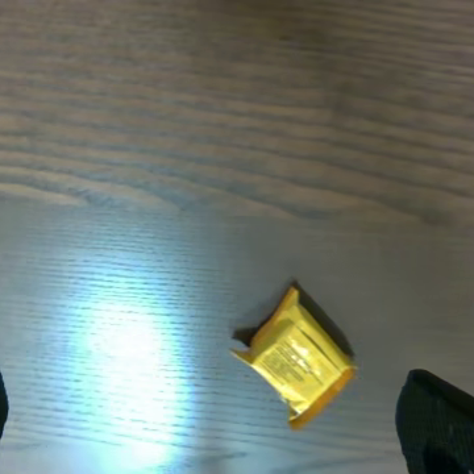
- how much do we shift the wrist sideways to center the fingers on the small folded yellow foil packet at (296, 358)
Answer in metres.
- 0.064 metres right
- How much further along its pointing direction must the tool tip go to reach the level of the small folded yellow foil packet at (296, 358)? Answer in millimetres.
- 141 millimetres
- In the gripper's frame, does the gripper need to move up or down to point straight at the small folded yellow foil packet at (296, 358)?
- down
